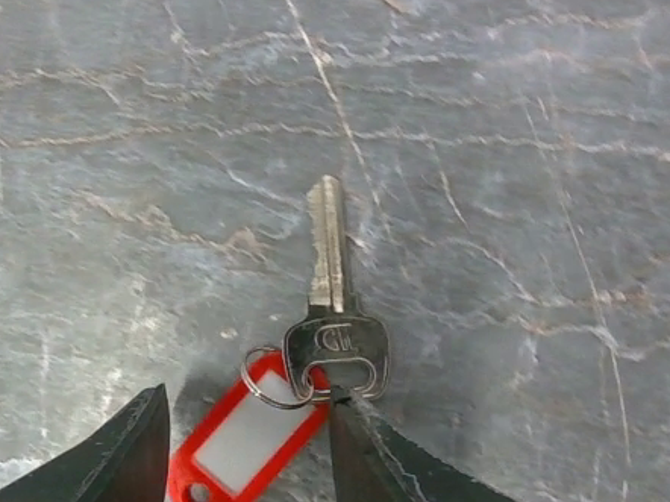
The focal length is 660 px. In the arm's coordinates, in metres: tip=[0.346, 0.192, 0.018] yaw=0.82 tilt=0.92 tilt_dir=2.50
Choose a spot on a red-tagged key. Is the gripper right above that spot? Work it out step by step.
Red-tagged key: pixel (250, 436)
Spot straight below the gripper: (250, 400)
Error right in the image ≈ 0.001 m
Error up in the image ≈ -0.009 m
Image right, in the arm's axes = (cos(yaw), sin(yaw)) = (cos(0.82), sin(0.82)) = (0.682, 0.731)
Image up, in the arm's axes = (-sin(yaw), cos(yaw)) = (-0.731, 0.682)
Move = error right × image right + error up × image up = 0.001 × (0.682, 0.731) + (-0.009) × (-0.731, 0.682) = (0.007, -0.005) m
New position = tip + move = (0.346, 0.192) + (0.007, -0.005) = (0.353, 0.187) m
Distance to move = √(0.007² + (-0.005)²) = 0.009 m
Lined up (within 0.02 m)? 0.009 < 0.02, so yes
